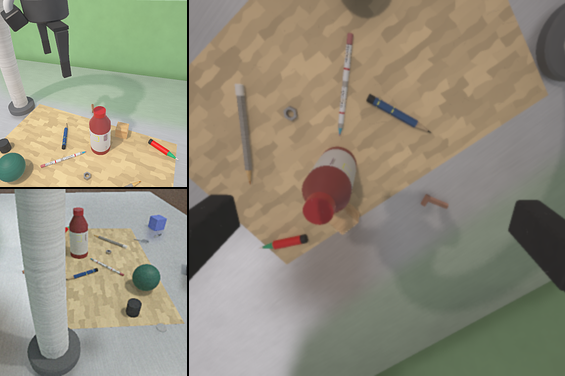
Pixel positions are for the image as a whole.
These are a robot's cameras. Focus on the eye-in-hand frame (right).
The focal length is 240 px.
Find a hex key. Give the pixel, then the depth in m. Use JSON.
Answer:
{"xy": [434, 201], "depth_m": 0.380}

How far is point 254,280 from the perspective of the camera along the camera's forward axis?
456mm

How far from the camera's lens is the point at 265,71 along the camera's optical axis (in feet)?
1.022

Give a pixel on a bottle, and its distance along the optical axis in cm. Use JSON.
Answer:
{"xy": [328, 185], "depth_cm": 25.1}

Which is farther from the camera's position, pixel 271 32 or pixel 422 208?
pixel 422 208

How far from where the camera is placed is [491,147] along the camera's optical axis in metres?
0.355

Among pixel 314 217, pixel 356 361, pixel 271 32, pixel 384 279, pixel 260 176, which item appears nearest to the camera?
pixel 314 217

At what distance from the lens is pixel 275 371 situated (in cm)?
57.2

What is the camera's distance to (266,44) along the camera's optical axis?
299 mm

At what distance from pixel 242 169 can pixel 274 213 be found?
8.6cm

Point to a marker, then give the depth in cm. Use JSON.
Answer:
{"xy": [287, 242], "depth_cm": 40.3}

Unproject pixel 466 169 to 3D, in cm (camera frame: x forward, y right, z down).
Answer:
(36.8, 13.4, -2.9)

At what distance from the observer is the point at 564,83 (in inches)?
12.64

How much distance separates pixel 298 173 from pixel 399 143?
0.158 m

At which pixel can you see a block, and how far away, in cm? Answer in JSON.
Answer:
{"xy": [345, 218], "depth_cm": 36.2}

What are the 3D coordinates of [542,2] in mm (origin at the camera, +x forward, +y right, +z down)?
(285, 191, -214)

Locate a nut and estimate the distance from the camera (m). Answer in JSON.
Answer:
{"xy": [286, 112], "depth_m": 0.326}

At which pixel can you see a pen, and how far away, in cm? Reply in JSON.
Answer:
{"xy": [345, 81], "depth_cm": 31.0}

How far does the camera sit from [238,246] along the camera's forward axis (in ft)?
1.391

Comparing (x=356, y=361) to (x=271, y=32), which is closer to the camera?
(x=271, y=32)

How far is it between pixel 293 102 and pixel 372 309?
1.328 ft

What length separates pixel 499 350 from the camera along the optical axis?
0.454 metres

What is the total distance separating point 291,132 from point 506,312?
0.522m
